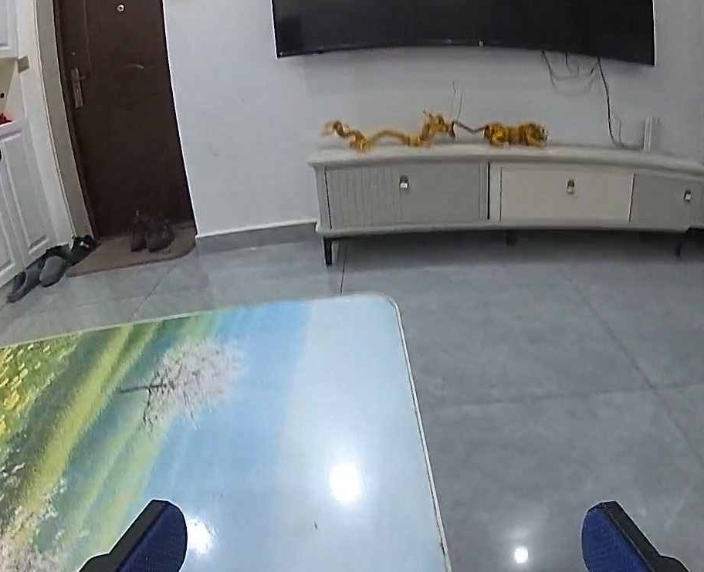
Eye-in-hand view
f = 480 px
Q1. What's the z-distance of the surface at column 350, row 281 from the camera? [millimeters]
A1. 1689 mm.

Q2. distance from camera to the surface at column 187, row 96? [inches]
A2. 73.5 in.

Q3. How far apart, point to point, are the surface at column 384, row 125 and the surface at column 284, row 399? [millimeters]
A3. 1724 mm.

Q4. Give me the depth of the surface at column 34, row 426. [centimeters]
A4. 34.8 cm.

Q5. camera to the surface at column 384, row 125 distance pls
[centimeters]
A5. 189.0 cm.

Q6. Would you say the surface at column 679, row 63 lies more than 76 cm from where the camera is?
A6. Yes.

